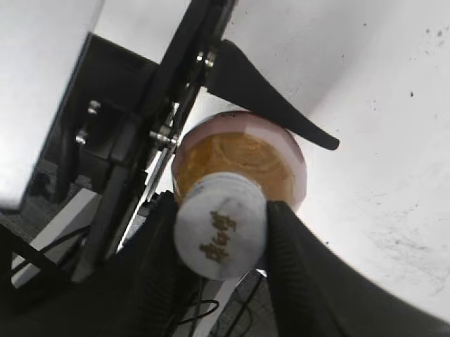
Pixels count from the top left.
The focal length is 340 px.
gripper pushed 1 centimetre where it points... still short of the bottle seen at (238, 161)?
yes
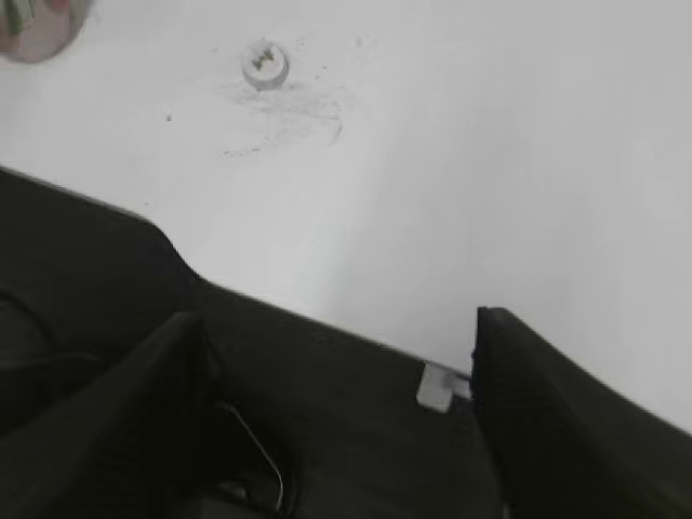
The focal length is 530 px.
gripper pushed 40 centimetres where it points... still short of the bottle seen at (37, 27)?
no
